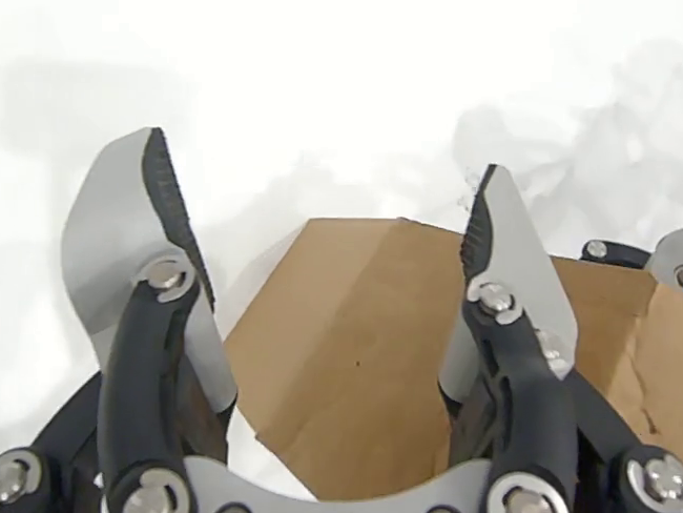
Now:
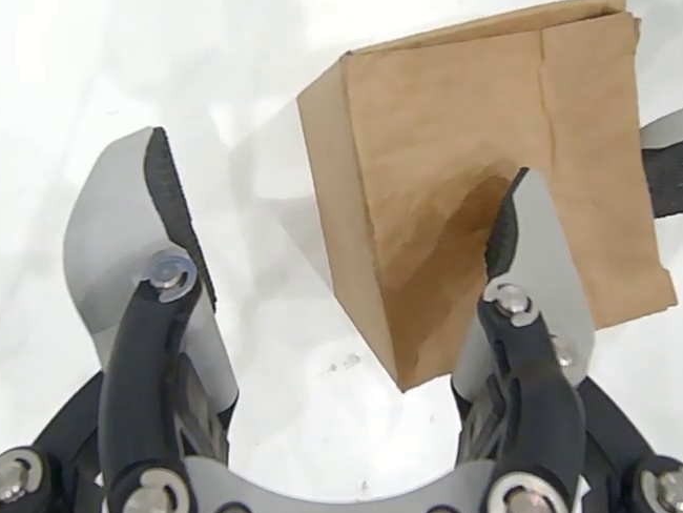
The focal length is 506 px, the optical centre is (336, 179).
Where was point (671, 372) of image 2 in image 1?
hidden
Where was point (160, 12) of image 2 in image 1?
hidden
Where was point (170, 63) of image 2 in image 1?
hidden
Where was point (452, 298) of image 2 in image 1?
hidden
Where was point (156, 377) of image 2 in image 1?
on the gripper
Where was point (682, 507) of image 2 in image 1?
on the gripper
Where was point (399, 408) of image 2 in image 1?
out of view
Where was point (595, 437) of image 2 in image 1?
on the gripper
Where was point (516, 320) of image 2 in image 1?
on the gripper
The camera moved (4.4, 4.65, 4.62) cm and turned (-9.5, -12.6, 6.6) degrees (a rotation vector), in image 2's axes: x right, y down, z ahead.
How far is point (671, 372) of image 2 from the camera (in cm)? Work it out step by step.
Match in image 1: hidden, so can't triangulate
Depth ≈ 23.2 cm
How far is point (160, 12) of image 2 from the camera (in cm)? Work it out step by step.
Match in image 1: hidden, so can't triangulate
Depth ≈ 17.7 cm
